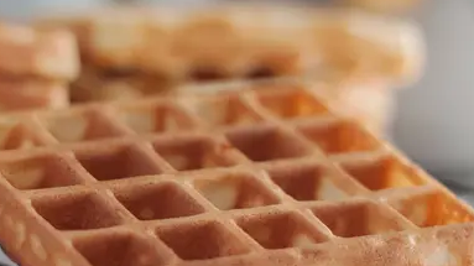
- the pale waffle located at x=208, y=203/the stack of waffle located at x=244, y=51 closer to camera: The pale waffle.
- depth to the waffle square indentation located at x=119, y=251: 0.434 m.
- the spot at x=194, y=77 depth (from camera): 0.620 m.
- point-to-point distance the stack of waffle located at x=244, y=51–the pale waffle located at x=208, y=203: 0.164 m.
